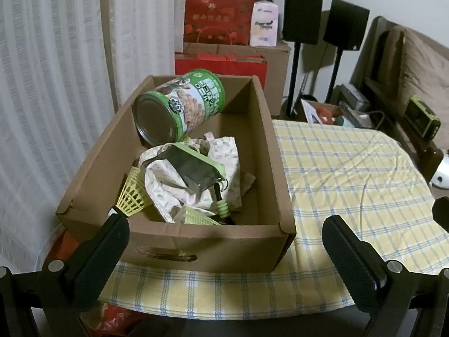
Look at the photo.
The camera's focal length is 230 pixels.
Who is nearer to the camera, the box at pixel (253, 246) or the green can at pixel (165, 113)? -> The box
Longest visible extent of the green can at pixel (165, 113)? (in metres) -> 0.171 metres
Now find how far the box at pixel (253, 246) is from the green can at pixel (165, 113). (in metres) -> 0.225 metres
